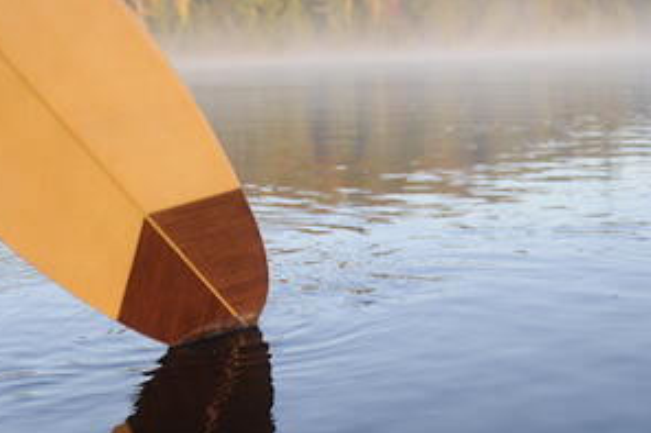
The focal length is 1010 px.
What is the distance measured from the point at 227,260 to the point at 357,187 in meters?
6.27

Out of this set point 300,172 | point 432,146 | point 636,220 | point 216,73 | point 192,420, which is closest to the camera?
point 192,420

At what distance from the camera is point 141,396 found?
4.74 meters

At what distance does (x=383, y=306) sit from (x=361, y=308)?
0.45 ft

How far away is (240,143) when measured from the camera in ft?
58.3

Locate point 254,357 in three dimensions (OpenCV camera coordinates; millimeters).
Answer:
(-377, 745, 5290)

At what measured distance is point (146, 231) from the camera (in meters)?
5.11

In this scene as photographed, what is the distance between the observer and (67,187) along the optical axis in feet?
16.0

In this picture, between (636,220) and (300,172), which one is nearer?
(636,220)

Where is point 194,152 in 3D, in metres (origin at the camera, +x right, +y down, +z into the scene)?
(-0.68, -0.32, 5.26)

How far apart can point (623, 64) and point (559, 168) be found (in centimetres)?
4703

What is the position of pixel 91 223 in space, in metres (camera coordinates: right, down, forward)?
(-1.14, 0.04, 4.96)

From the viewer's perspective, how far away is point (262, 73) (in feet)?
216

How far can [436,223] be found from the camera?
911 cm

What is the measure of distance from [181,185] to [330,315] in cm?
140

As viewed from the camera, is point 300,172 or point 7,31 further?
point 300,172

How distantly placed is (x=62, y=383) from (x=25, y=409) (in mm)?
415

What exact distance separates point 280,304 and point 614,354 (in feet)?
7.25

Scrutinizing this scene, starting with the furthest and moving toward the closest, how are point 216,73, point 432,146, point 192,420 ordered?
1. point 216,73
2. point 432,146
3. point 192,420

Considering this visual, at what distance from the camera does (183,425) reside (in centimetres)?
435

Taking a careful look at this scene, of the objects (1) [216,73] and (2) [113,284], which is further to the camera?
(1) [216,73]

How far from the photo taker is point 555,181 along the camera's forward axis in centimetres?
1137

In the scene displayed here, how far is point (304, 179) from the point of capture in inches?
499
